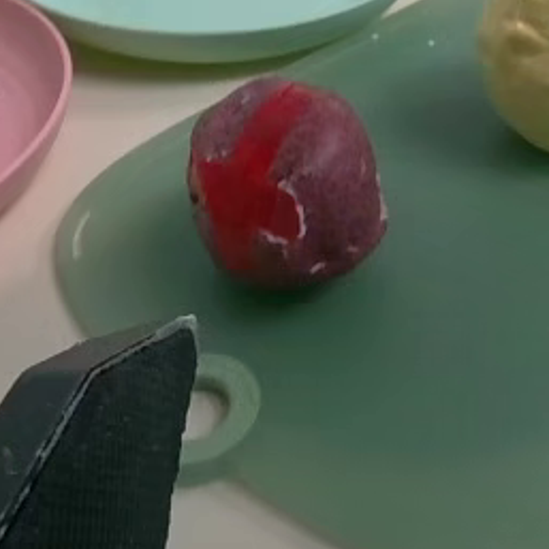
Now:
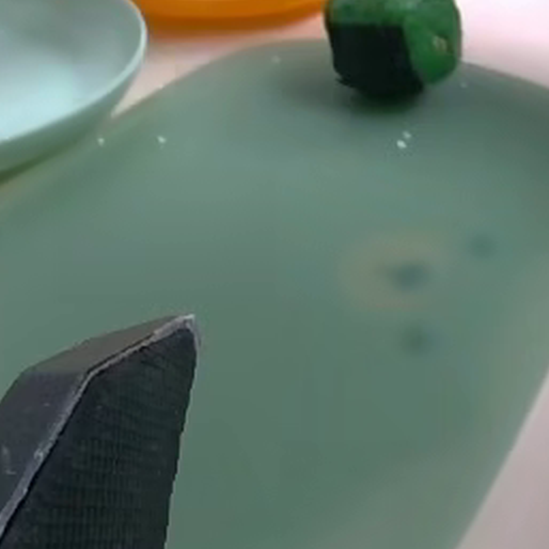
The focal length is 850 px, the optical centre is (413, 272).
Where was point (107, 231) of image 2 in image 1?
[376, 123]
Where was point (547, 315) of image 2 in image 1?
out of view
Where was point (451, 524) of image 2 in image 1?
out of view
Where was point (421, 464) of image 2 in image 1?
out of view
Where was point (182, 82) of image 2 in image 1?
out of view
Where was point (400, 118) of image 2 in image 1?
out of view
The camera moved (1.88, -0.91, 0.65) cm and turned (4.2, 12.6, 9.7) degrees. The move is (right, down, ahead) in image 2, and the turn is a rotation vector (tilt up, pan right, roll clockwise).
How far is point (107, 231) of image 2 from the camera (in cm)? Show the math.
Match in image 1: (376, 123)
Lens distortion: small
With the camera's turn undone = (376, 123) rotated by (-4.2, -12.6, -9.7) degrees = (166, 207)
Parallax in x = 166 − 107 = 59 px
Pixels from centre = 166 − 413 = -247 px
Depth = (focal length × move right − pixels from centre × move ahead) ÷ parallax = (850 × 1.88 − (-247) × 0.65) ÷ 59 = (1598 − (-160.55)) ÷ 59 = 1758.55 ÷ 59 = 29.8 cm
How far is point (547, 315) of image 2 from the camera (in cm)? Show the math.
Match in image 1: out of view, so can't triangulate
Estimated depth ≈ 27.5 cm
